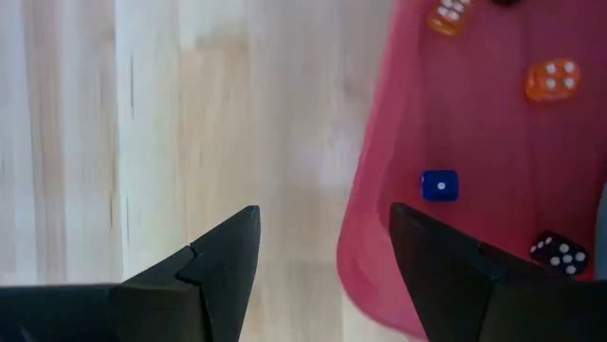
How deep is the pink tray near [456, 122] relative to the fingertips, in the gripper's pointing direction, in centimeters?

4.4

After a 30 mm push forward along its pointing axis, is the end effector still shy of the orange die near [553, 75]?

Yep.

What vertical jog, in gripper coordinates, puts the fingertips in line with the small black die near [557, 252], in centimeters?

down by 2.1

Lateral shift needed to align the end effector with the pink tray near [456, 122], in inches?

right by 2.4

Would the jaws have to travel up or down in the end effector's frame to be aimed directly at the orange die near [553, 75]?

up

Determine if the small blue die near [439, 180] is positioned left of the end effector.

Nope.

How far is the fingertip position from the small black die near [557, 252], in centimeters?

9.8

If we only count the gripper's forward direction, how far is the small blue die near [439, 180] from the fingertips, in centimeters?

3.2

